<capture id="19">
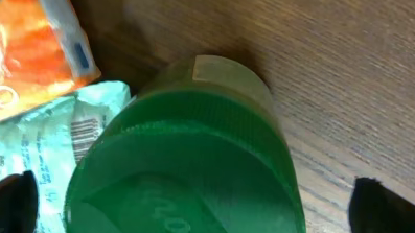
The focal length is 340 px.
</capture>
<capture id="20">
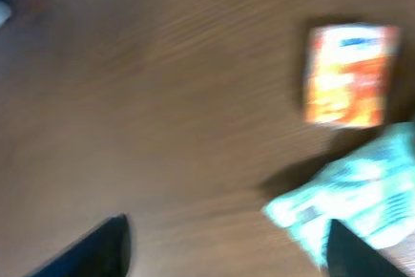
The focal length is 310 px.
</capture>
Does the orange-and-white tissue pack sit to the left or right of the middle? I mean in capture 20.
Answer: Right
